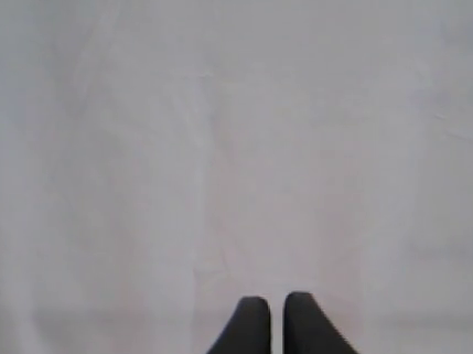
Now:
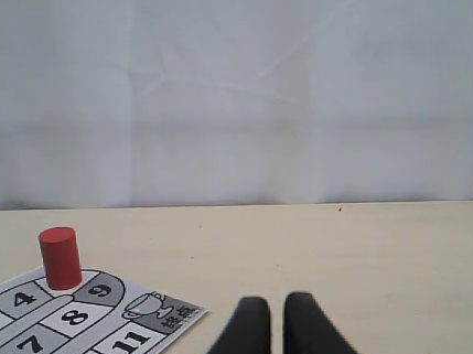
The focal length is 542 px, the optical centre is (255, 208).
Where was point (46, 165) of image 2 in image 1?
[112, 351]
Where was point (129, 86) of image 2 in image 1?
[194, 281]
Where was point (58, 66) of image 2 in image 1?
[134, 263]
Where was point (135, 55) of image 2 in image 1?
[201, 255]
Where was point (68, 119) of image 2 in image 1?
[137, 309]
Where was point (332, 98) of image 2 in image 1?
[381, 297]
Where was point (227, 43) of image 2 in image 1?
[284, 246]
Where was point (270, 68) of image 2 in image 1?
[323, 269]
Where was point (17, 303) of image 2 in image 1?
out of view
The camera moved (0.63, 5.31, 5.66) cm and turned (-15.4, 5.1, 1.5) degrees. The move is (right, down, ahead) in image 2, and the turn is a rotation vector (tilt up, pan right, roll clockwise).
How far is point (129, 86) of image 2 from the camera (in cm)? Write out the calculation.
In image 1: (194, 281)
Lens distortion: small
Without the rotation = (194, 281) rotated by (15.4, -5.1, -1.5) degrees = (144, 137)
Parallax in y = 137 - 86 = 51 px
Pixels from centre = 137 - 208 = -71 px
Depth = (focal length * move down - pixels from centre * move ahead) / parallax = (542 * 5.31 - (-71) * 5.66) / 51 = (2878.02 - (-401.86)) / 51 = 3279.88 / 51 = 64.3 cm
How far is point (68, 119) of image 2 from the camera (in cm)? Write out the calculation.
In image 1: (137, 309)
Lens distortion: small
Without the rotation = (137, 309) rotated by (15.4, -5.1, -1.5) degrees = (88, 166)
Parallax in y = 166 - 119 = 47 px
Pixels from centre = 166 - 208 = -42 px
Depth = (focal length * move down - pixels from centre * move ahead) / parallax = (542 * 5.31 - (-42) * 5.66) / 47 = (2878.02 - (-237.72)) / 47 = 3115.74 / 47 = 66.3 cm
